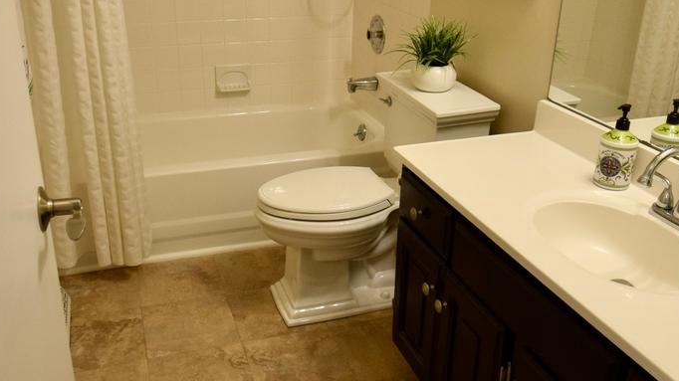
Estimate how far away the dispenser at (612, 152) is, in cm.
156.9
